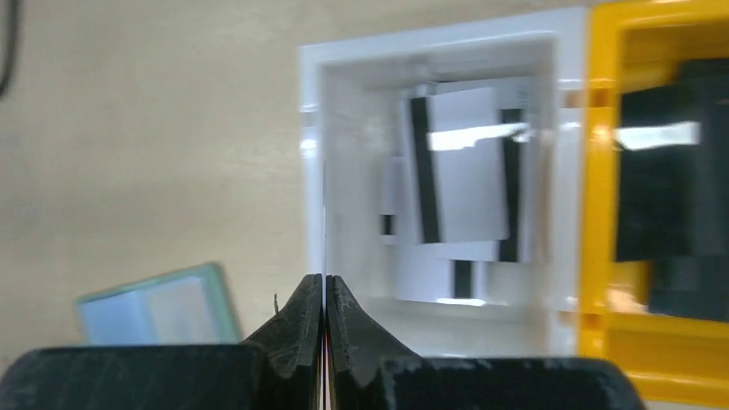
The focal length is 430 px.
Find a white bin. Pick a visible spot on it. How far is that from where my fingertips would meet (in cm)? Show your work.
Where the fingertips would meet: pixel (325, 290), depth: about 14.8 cm
White bin: pixel (359, 71), depth: about 21.0 cm
Forward = object depth - fingertip depth = 21.0 - 14.8 = 6.2 cm
Right of the fingertips: about 1.6 cm
Down from the fingertips: about -9.6 cm
Straight-line distance = sqrt(forward^2 + right^2 + down^2) = sqrt(6.2^2 + 1.6^2 + (-9.6)^2) = 11.5 cm
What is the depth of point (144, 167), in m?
0.34
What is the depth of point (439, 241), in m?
0.25
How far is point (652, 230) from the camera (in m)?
0.21
